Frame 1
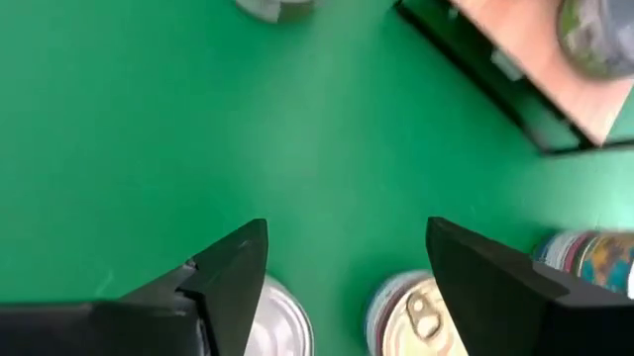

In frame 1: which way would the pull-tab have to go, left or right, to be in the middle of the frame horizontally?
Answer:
Left
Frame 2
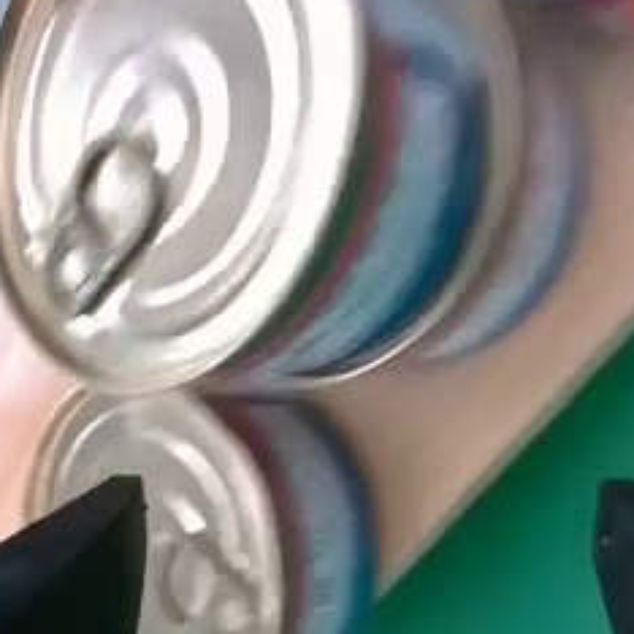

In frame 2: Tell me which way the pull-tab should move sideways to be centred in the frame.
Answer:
Right
